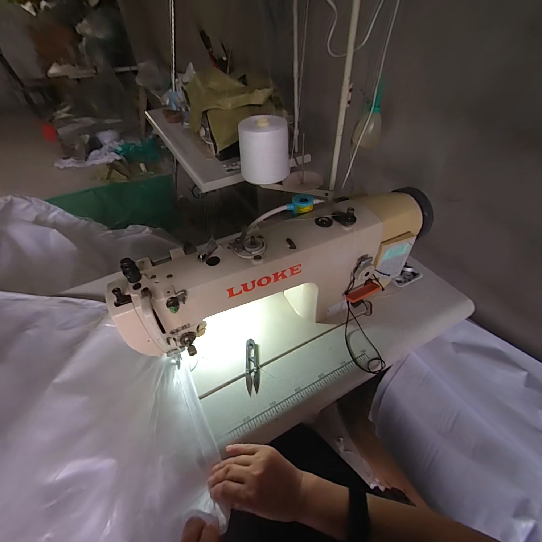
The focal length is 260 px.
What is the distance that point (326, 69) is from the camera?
1.09m

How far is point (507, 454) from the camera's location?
555 millimetres

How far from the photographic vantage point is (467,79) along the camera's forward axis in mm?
863

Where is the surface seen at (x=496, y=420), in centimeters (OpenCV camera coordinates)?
(51.9, 34.4, 60.7)

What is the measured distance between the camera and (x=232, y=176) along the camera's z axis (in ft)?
3.55

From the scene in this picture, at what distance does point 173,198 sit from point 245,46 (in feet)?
5.23

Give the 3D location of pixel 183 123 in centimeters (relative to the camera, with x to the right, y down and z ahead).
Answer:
(-53.2, -89.8, 160.6)

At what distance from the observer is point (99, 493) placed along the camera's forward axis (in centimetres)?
31.8

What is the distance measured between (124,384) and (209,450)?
6.67 inches

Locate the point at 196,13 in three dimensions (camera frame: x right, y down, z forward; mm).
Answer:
(-579, -1998, 2046)

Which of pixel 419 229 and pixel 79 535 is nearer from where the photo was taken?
pixel 79 535

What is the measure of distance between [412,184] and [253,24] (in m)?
1.07

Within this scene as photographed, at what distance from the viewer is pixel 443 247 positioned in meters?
1.14

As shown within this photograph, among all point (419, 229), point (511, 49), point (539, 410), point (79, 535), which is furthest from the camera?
point (511, 49)

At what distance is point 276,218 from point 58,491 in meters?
0.49

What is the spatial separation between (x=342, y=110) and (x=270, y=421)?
0.72 m

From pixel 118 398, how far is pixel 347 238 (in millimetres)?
441

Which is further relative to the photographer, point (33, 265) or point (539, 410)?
point (33, 265)

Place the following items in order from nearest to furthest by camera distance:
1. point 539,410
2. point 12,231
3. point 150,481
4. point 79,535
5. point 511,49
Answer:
point 79,535 < point 150,481 < point 539,410 < point 511,49 < point 12,231

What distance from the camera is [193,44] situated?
6.987ft

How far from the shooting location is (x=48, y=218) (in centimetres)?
132.5

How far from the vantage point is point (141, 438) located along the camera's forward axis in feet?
1.22

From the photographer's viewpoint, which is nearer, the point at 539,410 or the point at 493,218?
the point at 539,410
